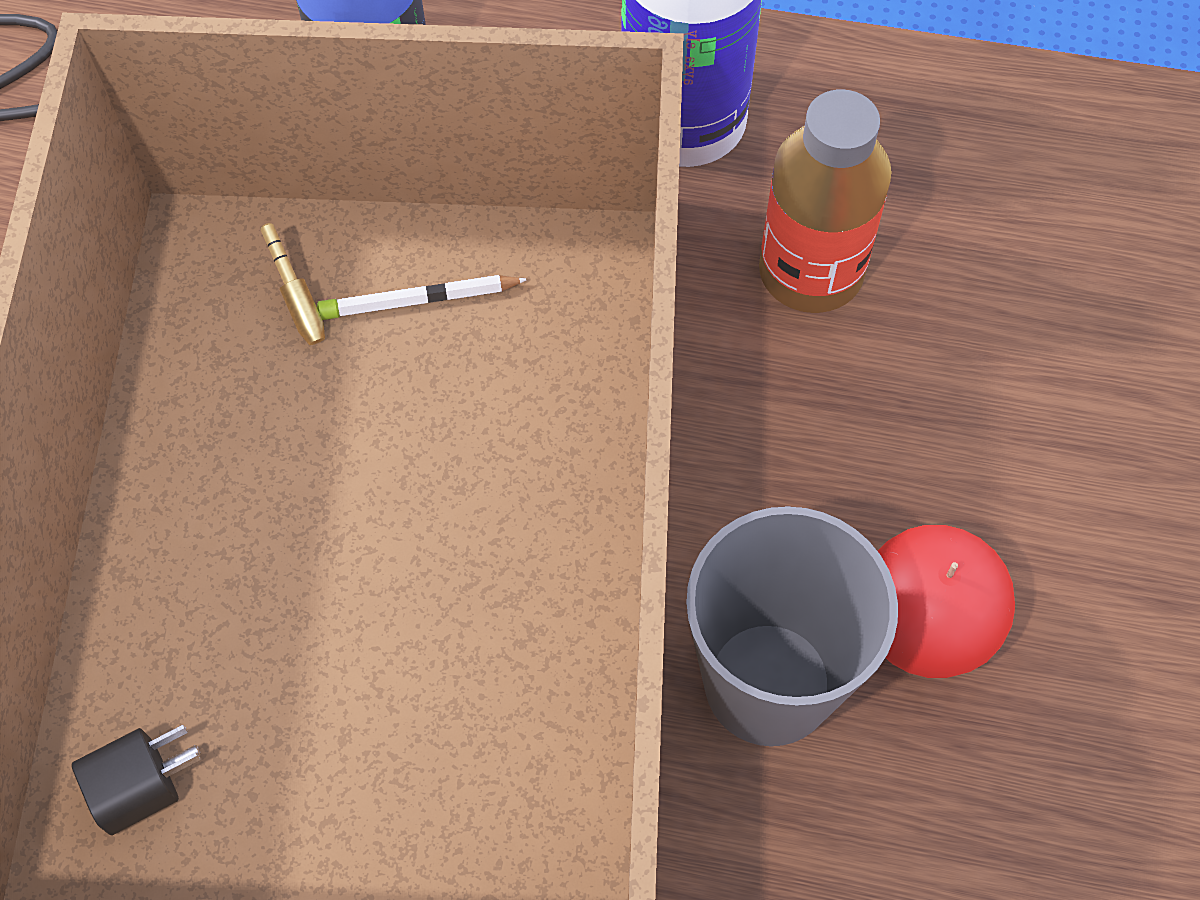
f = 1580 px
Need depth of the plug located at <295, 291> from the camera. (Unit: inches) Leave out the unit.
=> 28.3
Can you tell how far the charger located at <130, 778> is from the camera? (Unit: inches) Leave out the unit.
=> 24.1
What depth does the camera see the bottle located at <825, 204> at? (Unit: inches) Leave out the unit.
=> 26.1
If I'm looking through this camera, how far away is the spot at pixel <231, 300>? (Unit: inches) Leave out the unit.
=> 29.1
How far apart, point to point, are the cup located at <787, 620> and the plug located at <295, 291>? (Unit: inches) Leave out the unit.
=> 10.5
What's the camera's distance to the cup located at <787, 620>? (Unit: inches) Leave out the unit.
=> 25.9
